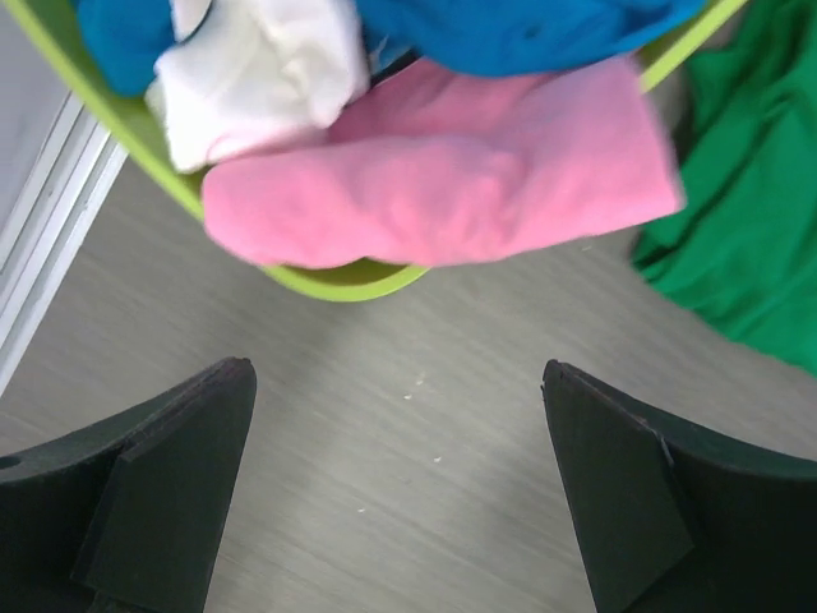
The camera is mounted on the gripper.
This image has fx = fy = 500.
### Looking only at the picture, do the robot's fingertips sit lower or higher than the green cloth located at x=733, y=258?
Lower.

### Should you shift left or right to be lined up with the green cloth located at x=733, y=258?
Right.

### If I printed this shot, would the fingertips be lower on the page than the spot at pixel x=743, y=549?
No.

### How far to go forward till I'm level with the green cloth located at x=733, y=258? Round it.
13 cm.

